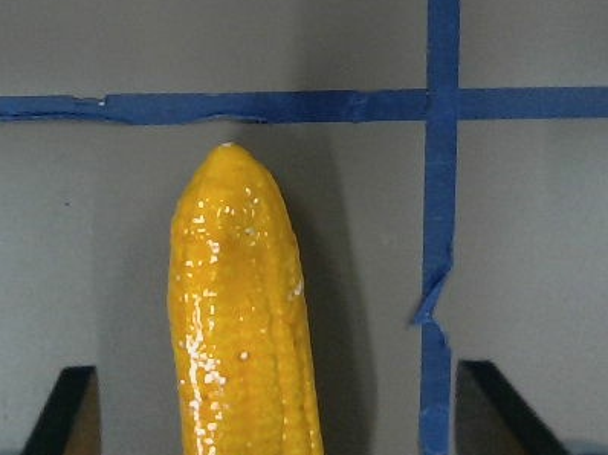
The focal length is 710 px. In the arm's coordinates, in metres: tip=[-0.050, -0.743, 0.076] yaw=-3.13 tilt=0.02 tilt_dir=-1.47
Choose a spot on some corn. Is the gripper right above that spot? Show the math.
Corn: at (248, 335)
Going straight down, the gripper lands at: (266, 338)
Gap right in the image: about -0.005 m
Gap up in the image: about 0.001 m
Image right, in the arm's axes = (cos(yaw), sin(yaw)) = (cos(-3.13), sin(-3.13)) = (-1.000, -0.012)
Image up, in the arm's axes = (-sin(yaw), cos(yaw)) = (0.012, -1.000)
Move = gap right * image right + gap up * image up = -0.005 * (-1.000, -0.012) + 0.001 * (0.012, -1.000) = (0.005, -0.001) m
Goal = tip + move = (-0.050, -0.743) + (0.005, -0.001) = (-0.045, -0.744) m
Length of the move = sqrt(0.005^2 + (-0.001)^2) = 0.005 m
Lined up (within 0.02 m)? 0.005 < 0.02, so yes
